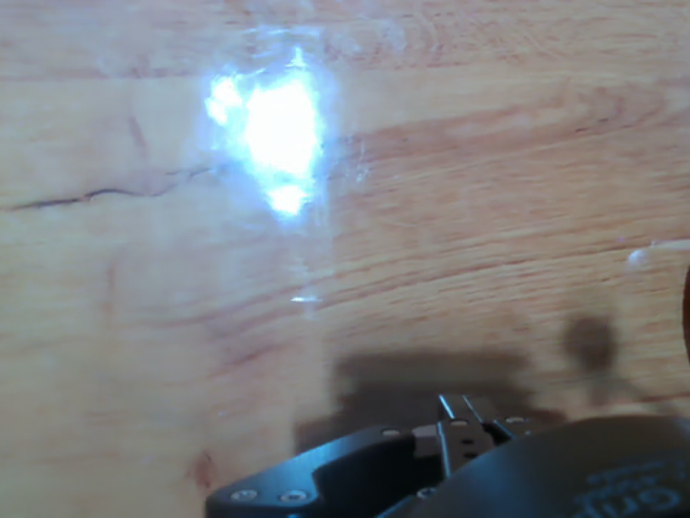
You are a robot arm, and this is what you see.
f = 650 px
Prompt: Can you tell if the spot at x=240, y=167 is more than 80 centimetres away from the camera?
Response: No.

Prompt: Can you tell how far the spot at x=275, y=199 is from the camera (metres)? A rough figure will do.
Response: Close to 0.32 metres.

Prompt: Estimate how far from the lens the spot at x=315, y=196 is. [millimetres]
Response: That's 320 millimetres.

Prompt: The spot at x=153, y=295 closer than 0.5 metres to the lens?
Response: Yes.

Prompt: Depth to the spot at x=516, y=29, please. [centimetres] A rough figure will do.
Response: It's 32 centimetres away.

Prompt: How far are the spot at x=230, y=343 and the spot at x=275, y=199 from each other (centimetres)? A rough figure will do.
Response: Roughly 7 centimetres.

